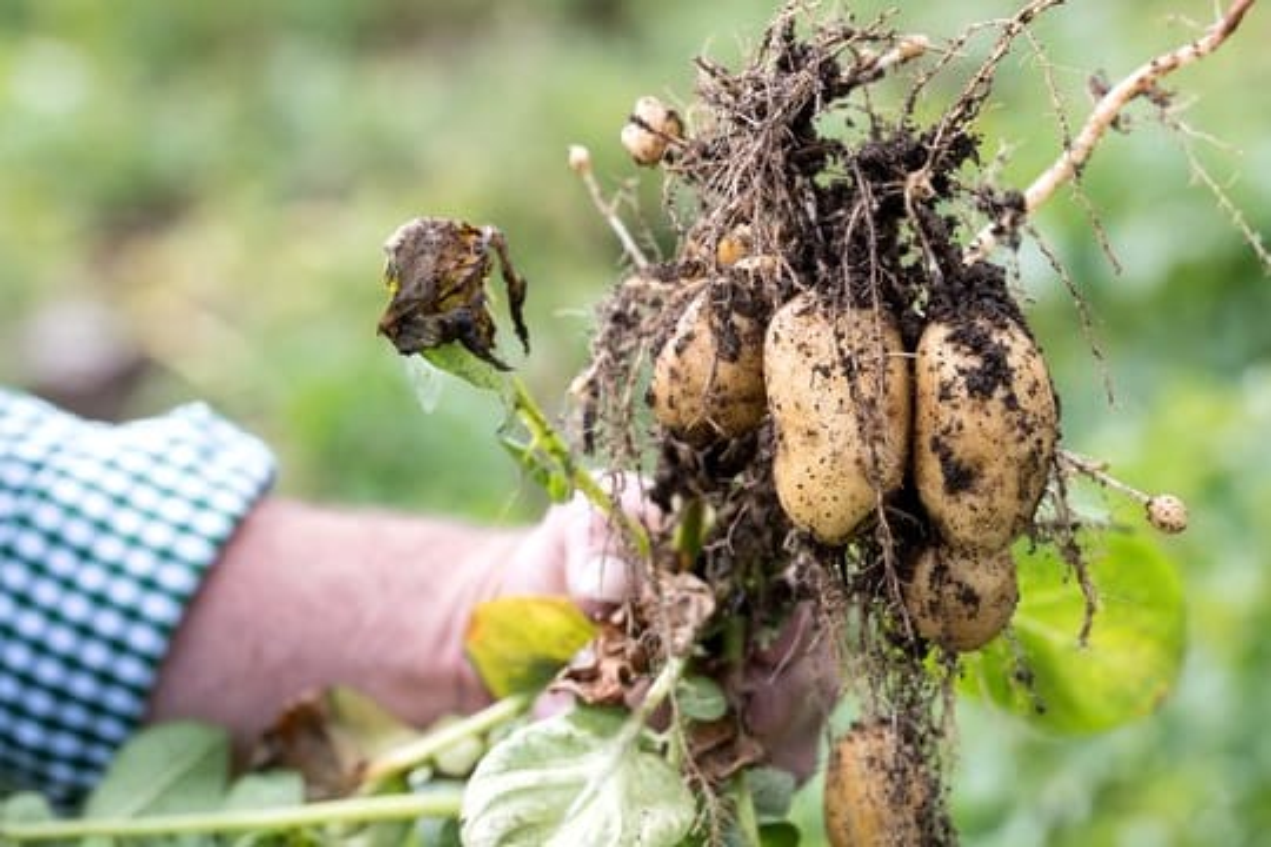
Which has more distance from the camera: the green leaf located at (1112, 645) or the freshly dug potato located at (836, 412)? the green leaf
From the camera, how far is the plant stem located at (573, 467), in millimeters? 1007mm
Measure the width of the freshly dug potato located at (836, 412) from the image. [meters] 0.039m
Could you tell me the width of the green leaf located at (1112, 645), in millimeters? 69mm
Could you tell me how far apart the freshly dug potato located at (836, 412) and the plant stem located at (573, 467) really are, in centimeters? 13.5cm
